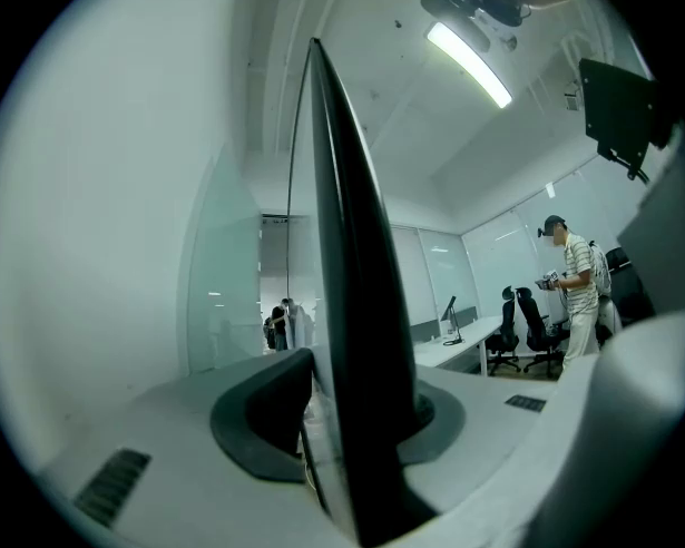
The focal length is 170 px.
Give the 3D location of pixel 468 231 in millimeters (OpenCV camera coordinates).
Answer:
(2192, -737, 2479)

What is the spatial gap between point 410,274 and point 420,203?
4.062 feet

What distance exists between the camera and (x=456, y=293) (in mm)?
2194

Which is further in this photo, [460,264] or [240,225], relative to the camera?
[460,264]

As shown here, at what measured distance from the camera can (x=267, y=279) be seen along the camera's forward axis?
286.9cm

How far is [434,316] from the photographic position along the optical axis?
76.08 inches

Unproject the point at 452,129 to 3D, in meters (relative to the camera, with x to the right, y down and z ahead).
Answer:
(1.626, -2.106, 1.726)

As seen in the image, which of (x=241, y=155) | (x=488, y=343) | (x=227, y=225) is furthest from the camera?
(x=488, y=343)

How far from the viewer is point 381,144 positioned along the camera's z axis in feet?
6.578

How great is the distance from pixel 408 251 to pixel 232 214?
187.7cm

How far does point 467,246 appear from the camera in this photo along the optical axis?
254.5 centimetres

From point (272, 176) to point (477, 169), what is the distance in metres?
3.169

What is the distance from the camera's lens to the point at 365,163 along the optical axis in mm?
60

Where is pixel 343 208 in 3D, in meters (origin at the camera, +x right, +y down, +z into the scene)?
(0.000, -0.023, 0.058)

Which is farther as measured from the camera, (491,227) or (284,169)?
(491,227)

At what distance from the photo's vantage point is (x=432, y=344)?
1.654 m

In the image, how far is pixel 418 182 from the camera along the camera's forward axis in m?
2.495

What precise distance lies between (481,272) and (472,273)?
0.517ft

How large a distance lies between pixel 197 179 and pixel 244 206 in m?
0.482

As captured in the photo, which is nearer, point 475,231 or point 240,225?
point 240,225

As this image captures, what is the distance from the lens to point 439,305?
1999 mm

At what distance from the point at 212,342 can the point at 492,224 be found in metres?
3.558

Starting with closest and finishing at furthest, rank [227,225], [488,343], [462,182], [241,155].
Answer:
[227,225] → [241,155] → [488,343] → [462,182]
